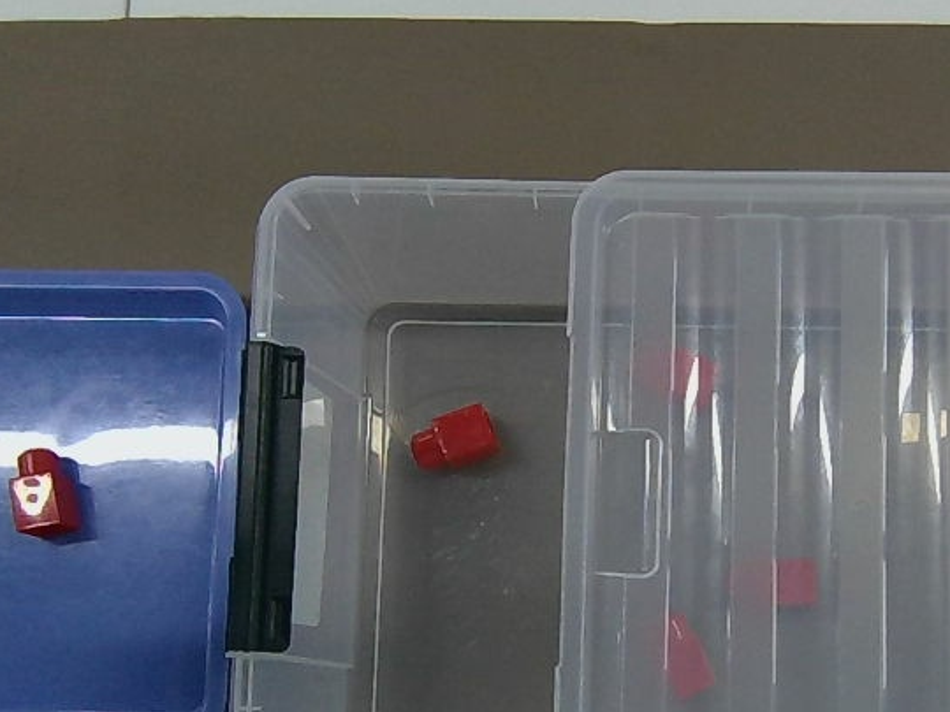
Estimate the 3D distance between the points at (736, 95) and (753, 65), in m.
0.03
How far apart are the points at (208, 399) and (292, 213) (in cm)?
20.8
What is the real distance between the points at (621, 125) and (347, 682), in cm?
45.2
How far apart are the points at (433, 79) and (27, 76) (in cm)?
30.2
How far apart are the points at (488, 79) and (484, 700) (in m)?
0.46
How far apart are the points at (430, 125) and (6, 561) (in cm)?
43.6
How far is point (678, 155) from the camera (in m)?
0.89
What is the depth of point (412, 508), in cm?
85.6
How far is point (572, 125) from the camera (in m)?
0.89
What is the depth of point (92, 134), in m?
0.89
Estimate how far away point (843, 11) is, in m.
0.91
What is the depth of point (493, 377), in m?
0.87
